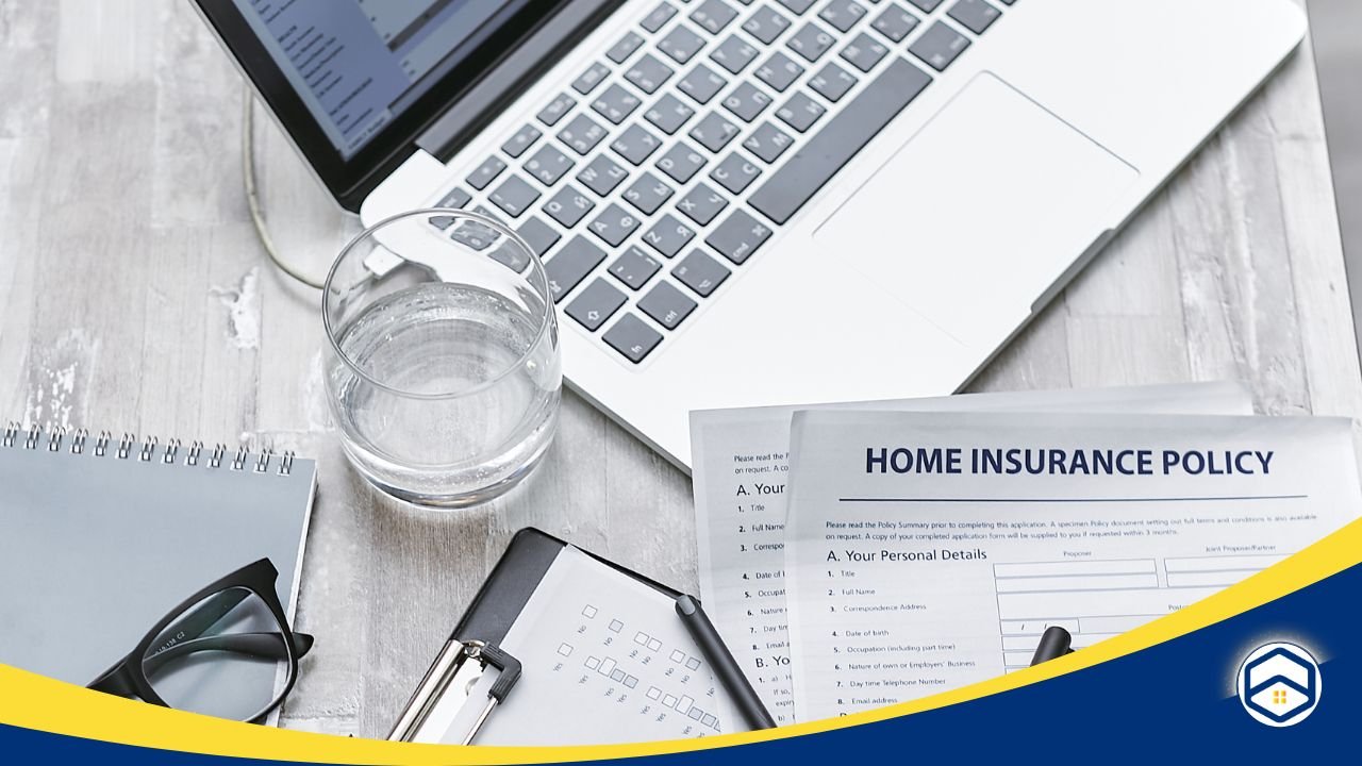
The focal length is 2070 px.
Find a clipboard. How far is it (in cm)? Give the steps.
Position in the image: (579, 659)
Opposite edges: (437, 655), (734, 661)
Size in the image = √((734 − 437)² + (661 − 655)²) = 297 px
True size ≈ 10.8 cm
Depth = focal length × true size ÷ size in the image = 2070 × 10.8 ÷ 297 = 75.3 cm
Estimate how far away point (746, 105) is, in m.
0.867
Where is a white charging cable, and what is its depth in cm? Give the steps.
Position in the image: (255, 193)
Opposite edges: (242, 88), (298, 281)
Size in the image = √((298 − 242)² + (281 − 88)²) = 201 px
True size ≈ 8.4 cm
Depth = focal length × true size ÷ size in the image = 2070 × 8.4 ÷ 201 = 86.5 cm
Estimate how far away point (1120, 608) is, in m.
0.765
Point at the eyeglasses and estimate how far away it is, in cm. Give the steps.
Position in the image: (217, 652)
Opposite edges: (88, 687), (287, 621)
Size in the image = √((287 − 88)² + (687 − 621)²) = 210 px
True size ≈ 7.6 cm
Depth = focal length × true size ÷ size in the image = 2070 × 7.6 ÷ 210 = 74.9 cm
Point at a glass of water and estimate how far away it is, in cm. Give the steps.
Position in the image: (442, 356)
Opposite edges: (426, 212), (458, 505)
Size in the image = √((458 − 426)² + (505 − 212)²) = 295 px
True size ≈ 11.5 cm
Depth = focal length × true size ÷ size in the image = 2070 × 11.5 ÷ 295 = 80.7 cm
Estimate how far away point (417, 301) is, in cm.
82.4
